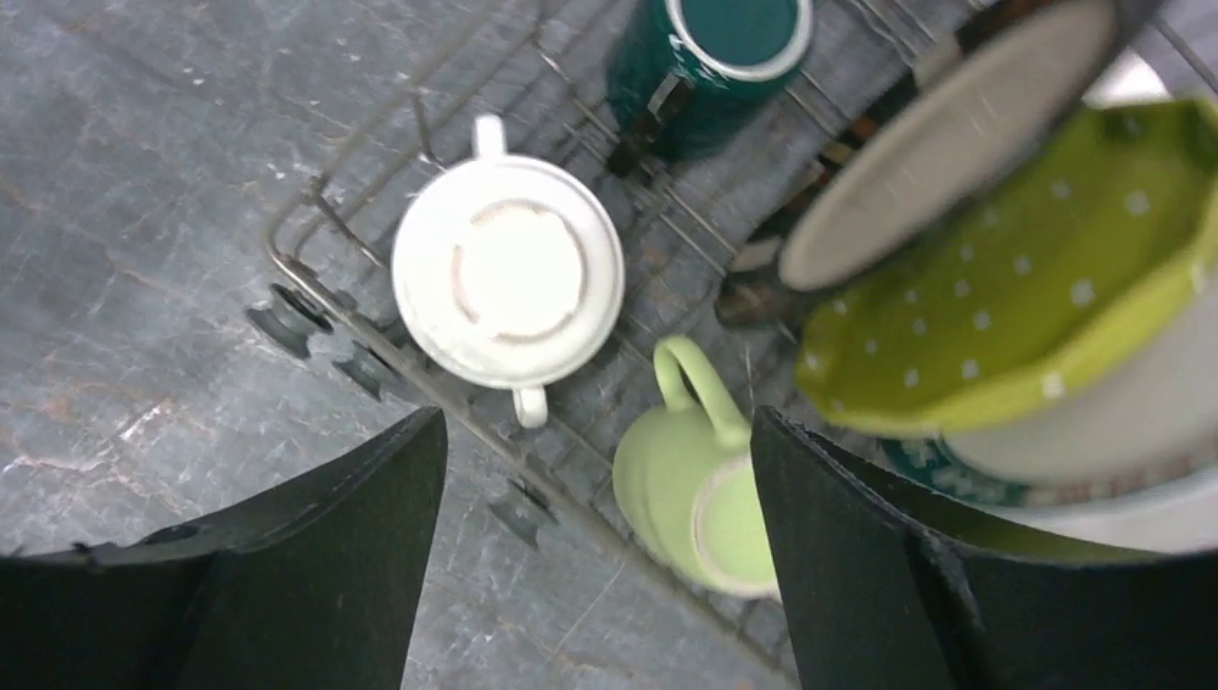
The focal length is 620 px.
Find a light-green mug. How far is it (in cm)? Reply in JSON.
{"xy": [682, 463], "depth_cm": 26.1}
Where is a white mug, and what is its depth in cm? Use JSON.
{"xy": [509, 265], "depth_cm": 27.2}
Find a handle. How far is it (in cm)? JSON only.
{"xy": [678, 358], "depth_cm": 29.1}
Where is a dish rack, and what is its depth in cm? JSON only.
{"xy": [517, 63], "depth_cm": 34.8}
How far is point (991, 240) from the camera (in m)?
0.305
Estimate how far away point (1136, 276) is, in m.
0.206
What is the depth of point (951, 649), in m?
0.065
